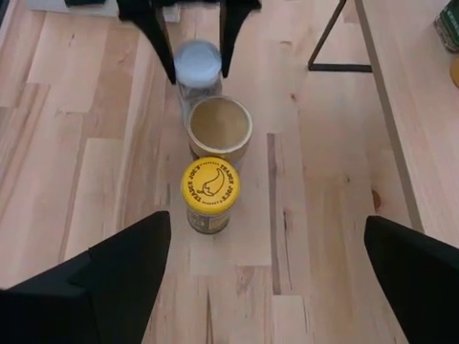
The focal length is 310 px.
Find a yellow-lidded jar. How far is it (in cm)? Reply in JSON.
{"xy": [210, 181], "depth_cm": 25.6}
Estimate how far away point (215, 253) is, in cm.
34.4
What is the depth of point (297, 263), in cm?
34.9
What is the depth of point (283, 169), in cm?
38.7
